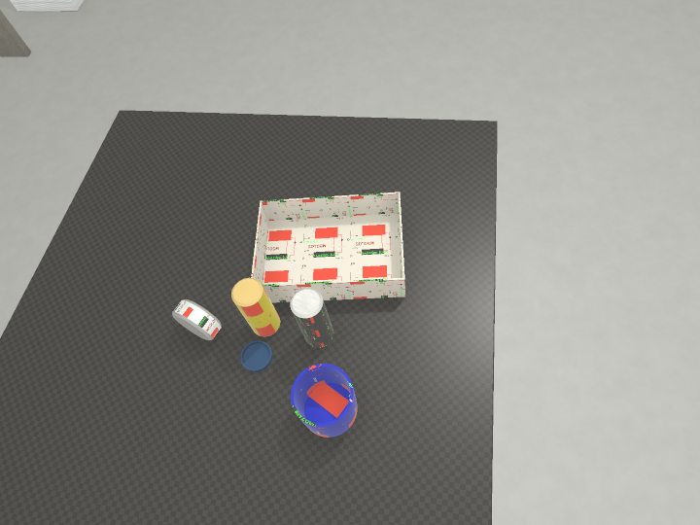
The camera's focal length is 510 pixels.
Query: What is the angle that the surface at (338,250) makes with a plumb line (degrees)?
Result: 90
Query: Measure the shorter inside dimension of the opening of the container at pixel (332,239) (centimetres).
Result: 18.5
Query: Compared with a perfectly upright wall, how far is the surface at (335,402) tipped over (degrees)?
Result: 90
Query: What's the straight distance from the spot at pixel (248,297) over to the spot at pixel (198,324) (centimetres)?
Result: 11.9
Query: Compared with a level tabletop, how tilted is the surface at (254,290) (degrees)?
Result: 1
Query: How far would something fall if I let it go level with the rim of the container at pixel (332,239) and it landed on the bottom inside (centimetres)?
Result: 6.4
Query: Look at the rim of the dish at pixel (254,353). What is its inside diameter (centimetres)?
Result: 5.1
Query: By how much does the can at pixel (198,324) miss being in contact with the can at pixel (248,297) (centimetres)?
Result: 4.8
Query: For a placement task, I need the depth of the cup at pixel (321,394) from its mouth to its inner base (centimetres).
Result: 8.0
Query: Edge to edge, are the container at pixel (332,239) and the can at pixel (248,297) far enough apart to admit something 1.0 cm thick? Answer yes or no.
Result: yes
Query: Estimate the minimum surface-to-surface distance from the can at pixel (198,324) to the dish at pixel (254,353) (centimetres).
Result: 5.5
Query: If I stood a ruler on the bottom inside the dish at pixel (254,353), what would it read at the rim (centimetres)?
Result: 0.7
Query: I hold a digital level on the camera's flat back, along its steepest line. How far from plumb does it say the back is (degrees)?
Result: 59
